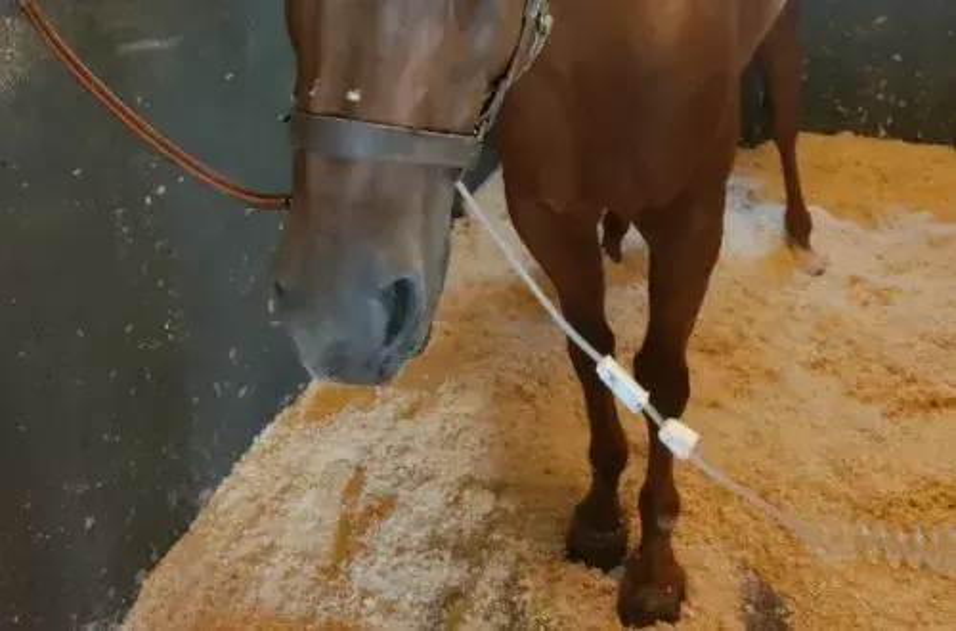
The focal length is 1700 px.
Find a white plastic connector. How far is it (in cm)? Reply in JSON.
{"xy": [622, 385], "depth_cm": 267.7}
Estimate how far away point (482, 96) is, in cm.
245.5
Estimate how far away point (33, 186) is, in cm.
304.8
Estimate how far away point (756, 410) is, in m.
3.849
